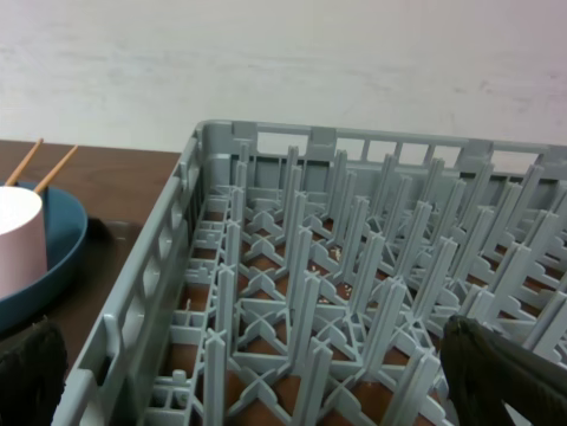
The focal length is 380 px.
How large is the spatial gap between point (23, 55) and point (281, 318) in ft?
1.756

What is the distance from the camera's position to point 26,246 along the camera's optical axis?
26.2 centimetres

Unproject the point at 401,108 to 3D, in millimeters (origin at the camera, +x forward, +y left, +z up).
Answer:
(583, -172, 154)

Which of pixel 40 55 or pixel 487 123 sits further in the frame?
pixel 487 123

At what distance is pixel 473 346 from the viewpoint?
0.084 m

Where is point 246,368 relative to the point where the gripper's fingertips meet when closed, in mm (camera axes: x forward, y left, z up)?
(164, 16, -71)

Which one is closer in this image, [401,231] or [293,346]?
[293,346]

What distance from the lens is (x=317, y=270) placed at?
1.234 ft

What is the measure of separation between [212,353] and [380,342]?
128 millimetres

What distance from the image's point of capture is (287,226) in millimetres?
407

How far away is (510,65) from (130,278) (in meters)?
0.587

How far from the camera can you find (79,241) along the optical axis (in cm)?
30.4

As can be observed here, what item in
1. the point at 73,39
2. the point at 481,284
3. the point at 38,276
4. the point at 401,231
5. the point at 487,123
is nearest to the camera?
the point at 38,276

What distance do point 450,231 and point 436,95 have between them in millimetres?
231

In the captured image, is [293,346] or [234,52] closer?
[293,346]

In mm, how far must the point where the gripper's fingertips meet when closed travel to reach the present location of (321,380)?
126

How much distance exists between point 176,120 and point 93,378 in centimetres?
47.8

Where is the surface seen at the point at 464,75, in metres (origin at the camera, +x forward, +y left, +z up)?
(0.566, -0.255, 0.195)

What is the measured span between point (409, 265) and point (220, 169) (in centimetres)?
24.1

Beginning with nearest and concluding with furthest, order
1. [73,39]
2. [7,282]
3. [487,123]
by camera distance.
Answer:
[7,282] → [73,39] → [487,123]

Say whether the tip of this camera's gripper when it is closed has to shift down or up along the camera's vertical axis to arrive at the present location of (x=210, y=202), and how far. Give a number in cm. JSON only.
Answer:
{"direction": "up", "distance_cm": 4.6}

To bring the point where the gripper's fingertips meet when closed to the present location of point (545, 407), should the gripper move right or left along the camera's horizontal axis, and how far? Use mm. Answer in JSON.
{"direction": "right", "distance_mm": 51}

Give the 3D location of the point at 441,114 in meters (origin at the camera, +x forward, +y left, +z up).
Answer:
(0.592, -0.232, 0.146)

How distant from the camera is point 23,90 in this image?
1.781 ft

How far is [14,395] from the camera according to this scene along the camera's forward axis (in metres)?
0.075

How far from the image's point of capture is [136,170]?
53.6 cm

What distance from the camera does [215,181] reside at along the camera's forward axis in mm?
470
